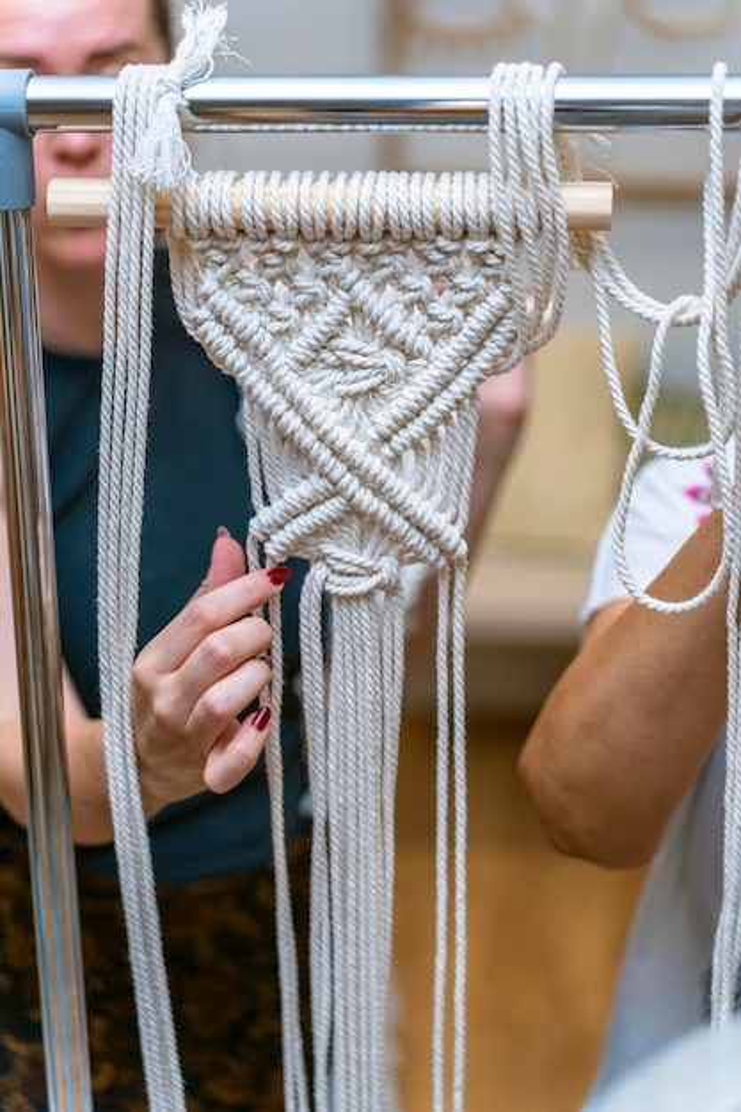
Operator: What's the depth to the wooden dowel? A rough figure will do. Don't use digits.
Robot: One hundred fifteen centimetres
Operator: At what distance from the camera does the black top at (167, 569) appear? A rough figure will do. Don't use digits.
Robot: One hundred twenty-nine centimetres
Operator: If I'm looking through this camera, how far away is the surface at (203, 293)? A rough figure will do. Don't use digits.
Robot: One hundred seventeen centimetres
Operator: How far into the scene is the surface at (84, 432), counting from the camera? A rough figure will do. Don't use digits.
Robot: One hundred twenty-nine centimetres
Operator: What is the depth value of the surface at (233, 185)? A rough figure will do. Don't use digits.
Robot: One hundred fifteen centimetres
